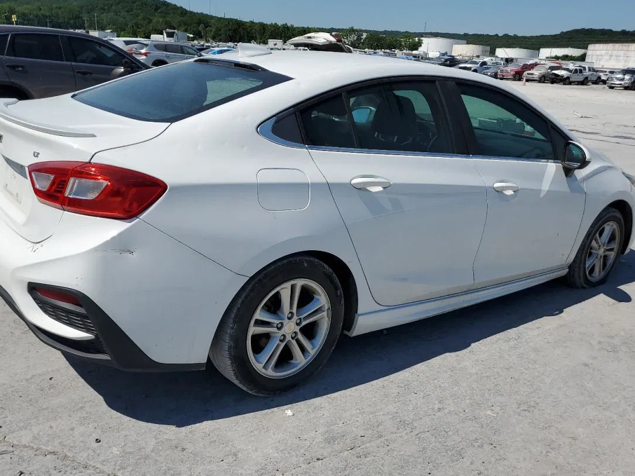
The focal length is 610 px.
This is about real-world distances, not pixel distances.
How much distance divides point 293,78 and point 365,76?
0.42m

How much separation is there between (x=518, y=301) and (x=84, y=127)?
10.5 ft

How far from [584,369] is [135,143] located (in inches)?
107

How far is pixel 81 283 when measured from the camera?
2294mm

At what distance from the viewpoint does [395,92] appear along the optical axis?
10.9 ft

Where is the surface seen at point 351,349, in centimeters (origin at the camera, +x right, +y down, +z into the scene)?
(19, 63, 350)

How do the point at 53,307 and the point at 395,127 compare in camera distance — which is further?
the point at 395,127

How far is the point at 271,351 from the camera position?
2840mm

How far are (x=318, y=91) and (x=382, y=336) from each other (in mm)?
1556

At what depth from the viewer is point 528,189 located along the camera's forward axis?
371 centimetres

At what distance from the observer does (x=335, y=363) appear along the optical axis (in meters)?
3.32

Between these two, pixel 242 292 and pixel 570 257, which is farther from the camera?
pixel 570 257

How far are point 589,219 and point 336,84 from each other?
228cm

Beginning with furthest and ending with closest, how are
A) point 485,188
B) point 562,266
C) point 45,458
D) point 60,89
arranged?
point 60,89, point 562,266, point 485,188, point 45,458

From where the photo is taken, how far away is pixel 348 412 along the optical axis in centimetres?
289

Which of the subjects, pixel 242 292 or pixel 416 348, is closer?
pixel 242 292

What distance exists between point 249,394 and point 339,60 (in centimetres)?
185

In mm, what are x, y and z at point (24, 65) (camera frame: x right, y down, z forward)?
(-4212, -2474, 8564)

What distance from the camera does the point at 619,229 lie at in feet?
15.5

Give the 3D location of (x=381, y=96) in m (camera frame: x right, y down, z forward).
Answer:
(0.34, -0.75, 3.24)

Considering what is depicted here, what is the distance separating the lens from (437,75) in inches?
137

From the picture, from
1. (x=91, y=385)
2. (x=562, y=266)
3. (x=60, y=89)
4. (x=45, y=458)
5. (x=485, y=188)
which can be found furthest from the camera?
(x=60, y=89)

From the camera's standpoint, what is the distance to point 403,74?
335cm
